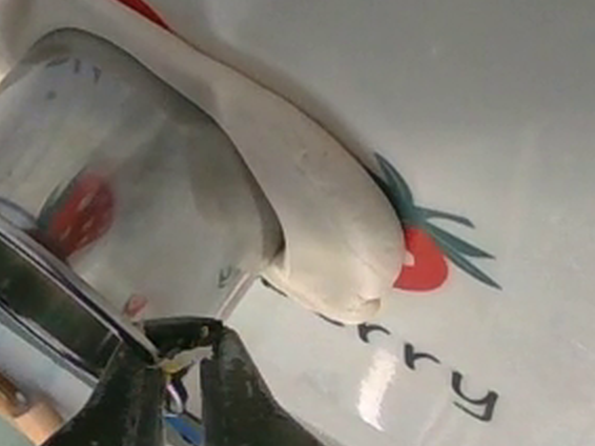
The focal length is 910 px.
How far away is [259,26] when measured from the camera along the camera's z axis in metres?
0.109

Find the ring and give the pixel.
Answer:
(101, 179)

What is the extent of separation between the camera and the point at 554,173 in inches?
3.88

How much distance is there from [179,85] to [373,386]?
0.311ft

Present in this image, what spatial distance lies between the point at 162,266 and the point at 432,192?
40 mm

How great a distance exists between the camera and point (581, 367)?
0.131m

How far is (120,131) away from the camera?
131mm

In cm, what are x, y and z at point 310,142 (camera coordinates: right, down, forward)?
(0.1, -1.0, 11.9)

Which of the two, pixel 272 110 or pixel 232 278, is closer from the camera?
pixel 272 110

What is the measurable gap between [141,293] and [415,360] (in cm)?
6.2

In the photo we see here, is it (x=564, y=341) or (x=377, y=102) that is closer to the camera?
(x=377, y=102)

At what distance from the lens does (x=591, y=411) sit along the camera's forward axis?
0.140 m

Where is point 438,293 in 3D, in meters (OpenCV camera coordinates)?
(0.021, 0.011, 0.139)

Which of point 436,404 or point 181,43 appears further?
point 436,404

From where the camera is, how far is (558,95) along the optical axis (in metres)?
0.088

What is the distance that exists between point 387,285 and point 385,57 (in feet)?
0.155

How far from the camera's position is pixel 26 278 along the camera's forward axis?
0.161 m

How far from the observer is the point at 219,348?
5.02 inches
